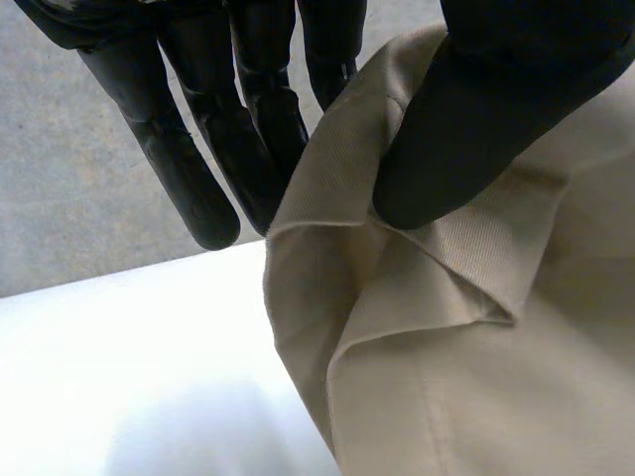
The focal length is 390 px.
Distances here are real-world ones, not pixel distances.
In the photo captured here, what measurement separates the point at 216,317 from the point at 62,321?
18.8 centimetres

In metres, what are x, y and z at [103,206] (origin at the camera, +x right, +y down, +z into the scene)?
(-0.307, -0.049, 0.553)

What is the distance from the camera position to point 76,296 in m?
0.52

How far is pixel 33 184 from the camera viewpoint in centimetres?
51.5

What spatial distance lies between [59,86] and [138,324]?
1.057 feet

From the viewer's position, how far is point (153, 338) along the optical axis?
0.42 m

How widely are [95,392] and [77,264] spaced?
0.29 meters

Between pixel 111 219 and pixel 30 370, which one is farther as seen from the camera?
pixel 111 219

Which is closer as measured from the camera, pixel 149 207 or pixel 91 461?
pixel 91 461

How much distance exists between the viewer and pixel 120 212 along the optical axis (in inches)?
22.19

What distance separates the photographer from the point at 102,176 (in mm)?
541

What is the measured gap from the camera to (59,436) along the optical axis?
30.0cm

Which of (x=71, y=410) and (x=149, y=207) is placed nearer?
(x=71, y=410)

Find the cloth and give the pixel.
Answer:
[476,376]

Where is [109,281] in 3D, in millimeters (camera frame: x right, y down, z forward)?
(-299, 57, 555)

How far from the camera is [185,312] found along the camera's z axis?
0.47 metres

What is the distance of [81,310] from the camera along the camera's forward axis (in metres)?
0.48

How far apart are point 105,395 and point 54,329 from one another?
0.16m
